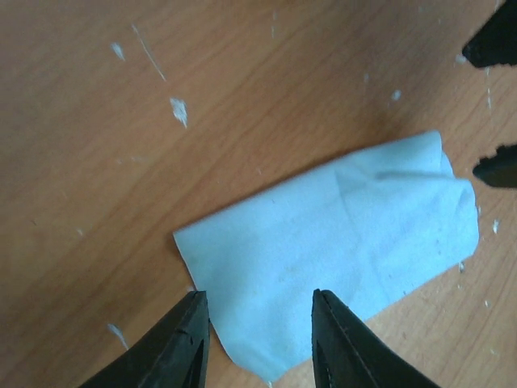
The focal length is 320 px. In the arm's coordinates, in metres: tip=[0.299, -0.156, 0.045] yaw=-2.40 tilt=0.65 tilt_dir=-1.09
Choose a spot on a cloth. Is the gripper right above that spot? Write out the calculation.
Cloth: pixel (365, 226)
Going straight down, the gripper lands at: (243, 295)
Offset right in the picture: about 0.057 m
Offset up in the picture: about 0.029 m
Picture right, in the arm's axes = (cos(yaw), sin(yaw)) = (cos(-2.40), sin(-2.40)) = (-0.737, -0.675)
Picture up, in the arm's axes = (-sin(yaw), cos(yaw)) = (0.675, -0.737)
Move = offset right * picture right + offset up * picture up = 0.057 * (-0.737, -0.675) + 0.029 * (0.675, -0.737) = (-0.022, -0.060) m
Target = tip + move = (0.299, -0.156) + (-0.022, -0.060) = (0.277, -0.216) m
Length of the move = sqrt((-0.022)^2 + (-0.060)^2) = 0.064 m
Lined up (within 0.02 m)? 0.064 >= 0.02, so no
